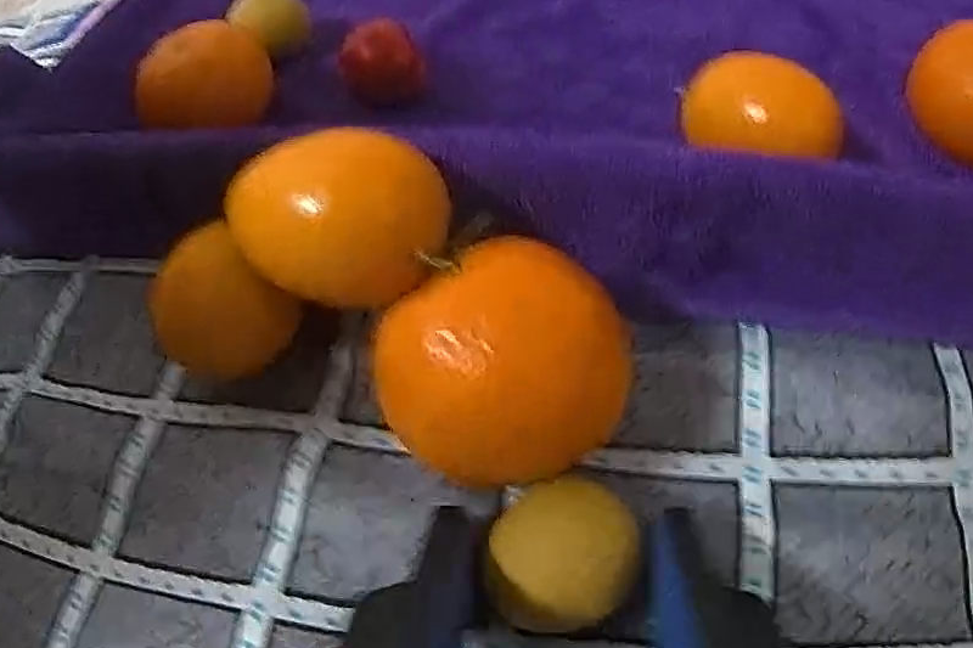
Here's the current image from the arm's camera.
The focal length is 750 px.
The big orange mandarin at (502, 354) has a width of 4.0 centimetres.
